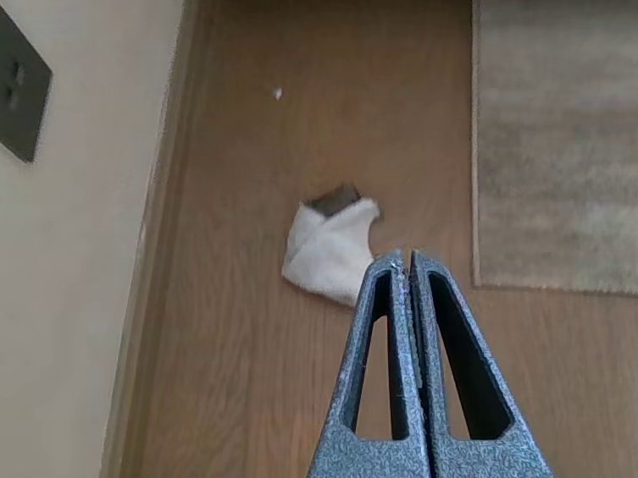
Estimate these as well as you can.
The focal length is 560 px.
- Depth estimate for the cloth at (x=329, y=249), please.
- approximately 69.0 cm
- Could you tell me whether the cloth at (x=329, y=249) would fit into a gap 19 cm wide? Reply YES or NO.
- YES
